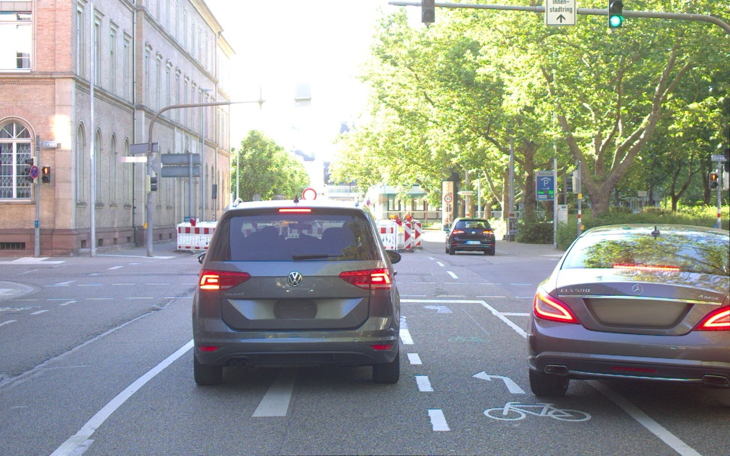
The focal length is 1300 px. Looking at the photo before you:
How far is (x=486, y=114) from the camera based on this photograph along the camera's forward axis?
67.3 meters

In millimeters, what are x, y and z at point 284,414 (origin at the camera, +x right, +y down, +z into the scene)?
(-587, 1425, 9788)

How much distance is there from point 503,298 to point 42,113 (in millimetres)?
24501

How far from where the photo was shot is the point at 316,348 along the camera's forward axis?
10.5 meters

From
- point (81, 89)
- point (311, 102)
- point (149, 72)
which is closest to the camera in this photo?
point (81, 89)

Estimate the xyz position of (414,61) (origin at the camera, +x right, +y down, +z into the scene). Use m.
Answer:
(2.82, -8.63, 69.94)

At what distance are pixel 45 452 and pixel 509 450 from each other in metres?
2.99

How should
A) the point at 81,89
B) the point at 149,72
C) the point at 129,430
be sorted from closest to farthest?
the point at 129,430
the point at 81,89
the point at 149,72

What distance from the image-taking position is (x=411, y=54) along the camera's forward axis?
6878 centimetres

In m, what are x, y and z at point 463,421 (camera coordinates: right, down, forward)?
(0.73, 1.43, 9.48)

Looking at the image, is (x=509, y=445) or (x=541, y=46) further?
(x=541, y=46)

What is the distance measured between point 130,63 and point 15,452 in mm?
44824

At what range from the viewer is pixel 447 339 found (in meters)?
15.6

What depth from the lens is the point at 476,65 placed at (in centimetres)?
6664

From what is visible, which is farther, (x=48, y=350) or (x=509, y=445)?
(x=48, y=350)

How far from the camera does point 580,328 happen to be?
9509 millimetres

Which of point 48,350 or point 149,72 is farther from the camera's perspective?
point 149,72

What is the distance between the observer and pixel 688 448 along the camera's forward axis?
28.1 feet

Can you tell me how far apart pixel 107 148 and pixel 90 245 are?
10.7ft

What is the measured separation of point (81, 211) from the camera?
43.0 meters

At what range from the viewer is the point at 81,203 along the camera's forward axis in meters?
43.0

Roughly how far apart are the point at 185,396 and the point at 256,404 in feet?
2.96

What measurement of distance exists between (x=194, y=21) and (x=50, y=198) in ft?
91.8
